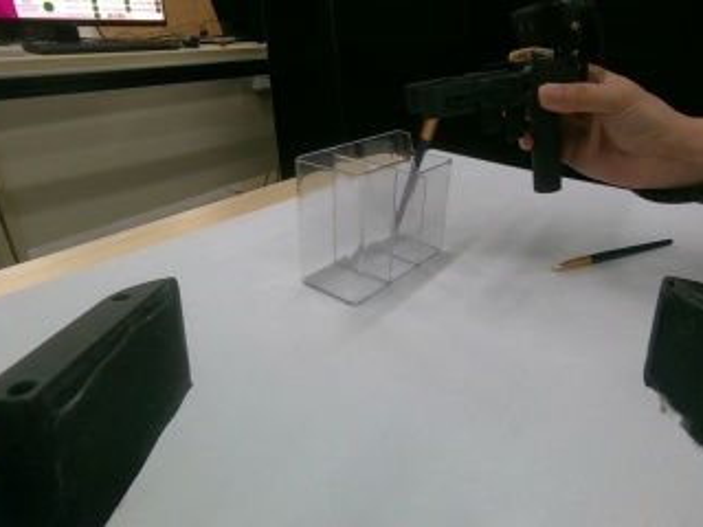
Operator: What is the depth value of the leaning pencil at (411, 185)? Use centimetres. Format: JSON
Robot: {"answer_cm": 35.7}
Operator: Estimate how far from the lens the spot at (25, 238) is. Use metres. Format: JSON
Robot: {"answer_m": 1.387}
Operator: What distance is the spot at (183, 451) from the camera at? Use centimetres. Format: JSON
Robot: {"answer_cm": 23.7}
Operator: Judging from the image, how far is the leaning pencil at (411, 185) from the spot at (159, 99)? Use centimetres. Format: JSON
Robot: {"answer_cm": 149.1}
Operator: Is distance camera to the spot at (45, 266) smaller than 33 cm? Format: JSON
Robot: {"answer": false}
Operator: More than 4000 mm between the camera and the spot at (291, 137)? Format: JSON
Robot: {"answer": false}
